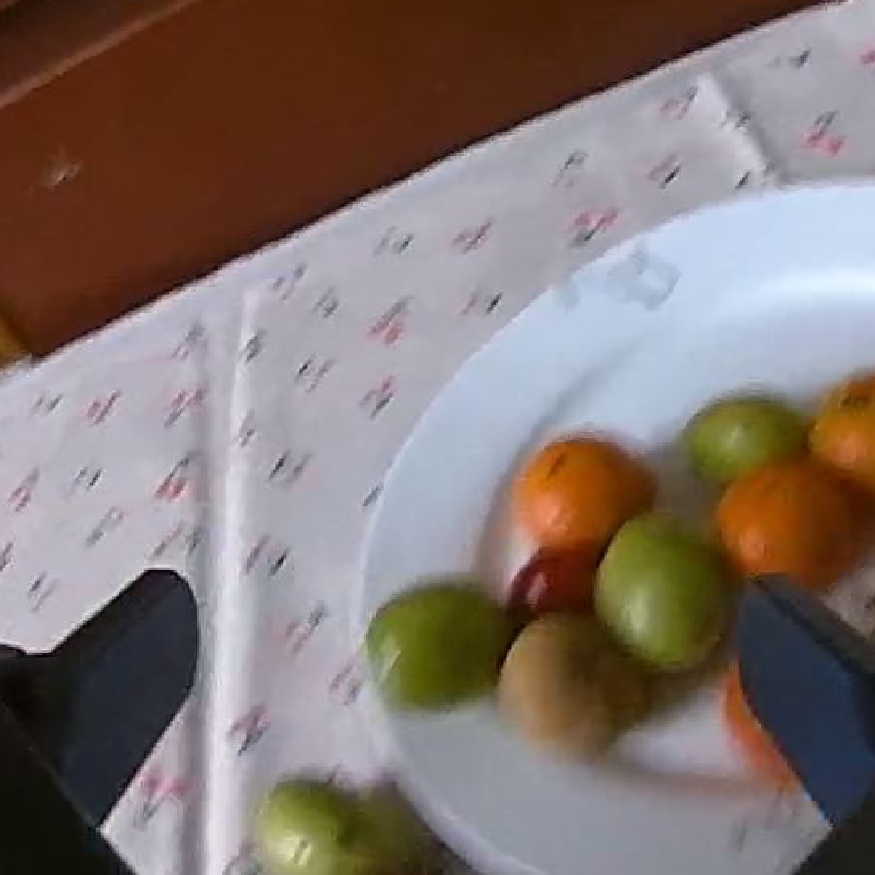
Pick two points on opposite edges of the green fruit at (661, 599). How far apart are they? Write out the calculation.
True span ≈ 2.8 cm
Edges: (633, 654), (696, 533)
Span in pixels = √((696 - 633)² + (654 - 533)²) = 136 px
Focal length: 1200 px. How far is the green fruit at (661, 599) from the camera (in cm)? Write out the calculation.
Depth = focal length × true span / span in pixels = 1200 × 2.8 / 136 = 24.7 cm
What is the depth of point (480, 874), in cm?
23.7
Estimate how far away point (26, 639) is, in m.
0.36
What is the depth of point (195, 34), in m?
0.41
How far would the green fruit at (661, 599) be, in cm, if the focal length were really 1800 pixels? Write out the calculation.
Depth = focal length × true span / span in pixels = 1800 × 2.8 / 136 = 37.1 cm
